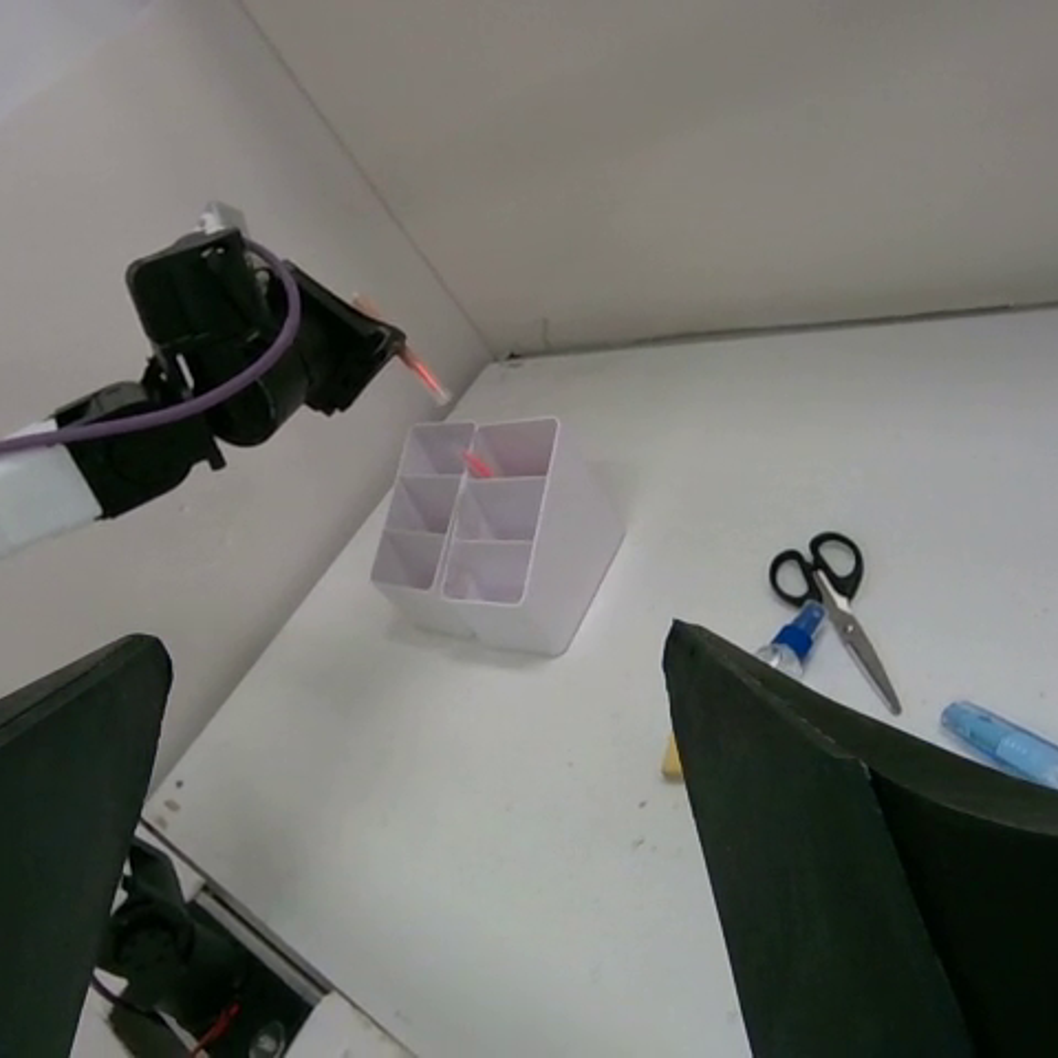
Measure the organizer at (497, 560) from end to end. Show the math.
True size ≈ 19.3 cm
Opposite edges: (474, 636), (533, 419)
Apparent size = √((533 − 474)² + (636 − 419)²) = 225 px
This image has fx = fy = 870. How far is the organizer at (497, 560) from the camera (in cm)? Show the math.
Distance from the camera = focal length × true size ÷ apparent size = 870 × 19.3 ÷ 225 = 74.6 cm
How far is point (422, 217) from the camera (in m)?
1.070
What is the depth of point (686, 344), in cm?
93.1
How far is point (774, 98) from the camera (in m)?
0.699
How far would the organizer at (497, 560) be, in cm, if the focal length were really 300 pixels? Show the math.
Distance from the camera = focal length × true size ÷ apparent size = 300 × 19.3 ÷ 225 = 25.7 cm
